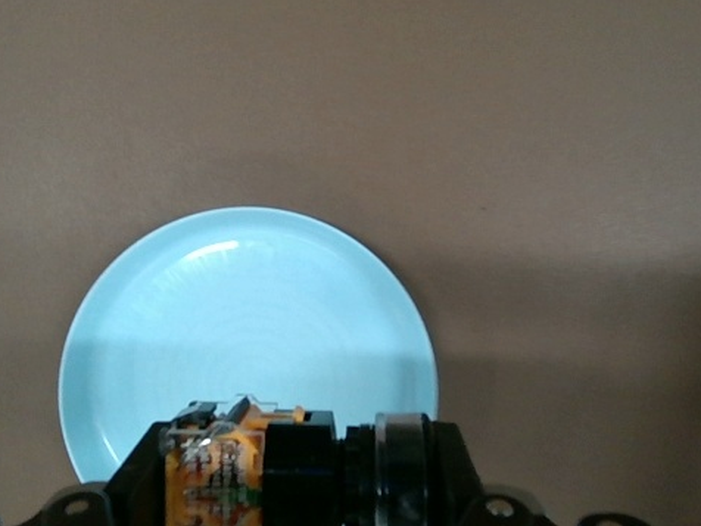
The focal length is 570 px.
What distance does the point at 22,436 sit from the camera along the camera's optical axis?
0.967 feet

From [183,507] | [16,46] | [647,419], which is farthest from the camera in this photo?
[647,419]

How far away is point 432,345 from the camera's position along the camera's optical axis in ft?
1.00

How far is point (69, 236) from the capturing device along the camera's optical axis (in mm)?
292

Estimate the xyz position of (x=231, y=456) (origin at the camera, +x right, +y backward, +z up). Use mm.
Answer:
(-28, -134, -45)

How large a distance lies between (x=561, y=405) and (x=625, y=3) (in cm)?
21.8

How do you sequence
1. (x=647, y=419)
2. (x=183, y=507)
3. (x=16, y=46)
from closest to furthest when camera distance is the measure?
(x=183, y=507)
(x=16, y=46)
(x=647, y=419)

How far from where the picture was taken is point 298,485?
13.2 cm

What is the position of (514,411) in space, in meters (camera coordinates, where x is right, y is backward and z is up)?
(0.088, -0.308, -0.080)

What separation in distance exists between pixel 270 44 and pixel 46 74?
116 mm

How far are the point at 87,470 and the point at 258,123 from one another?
19.5 cm

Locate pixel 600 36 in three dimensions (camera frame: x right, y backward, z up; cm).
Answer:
(13.3, -30.2, 12.1)

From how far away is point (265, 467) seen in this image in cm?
13.3

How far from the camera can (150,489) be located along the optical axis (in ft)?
0.43

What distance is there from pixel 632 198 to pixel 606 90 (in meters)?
0.06

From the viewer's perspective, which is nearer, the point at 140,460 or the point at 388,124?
the point at 140,460

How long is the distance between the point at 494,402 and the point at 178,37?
0.25 metres

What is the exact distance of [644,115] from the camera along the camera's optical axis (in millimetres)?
305

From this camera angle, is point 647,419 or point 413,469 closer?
point 413,469

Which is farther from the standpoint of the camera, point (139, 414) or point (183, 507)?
point (139, 414)

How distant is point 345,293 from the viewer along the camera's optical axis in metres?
0.29

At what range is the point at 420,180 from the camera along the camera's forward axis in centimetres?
30.0

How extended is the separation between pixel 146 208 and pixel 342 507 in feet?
0.68
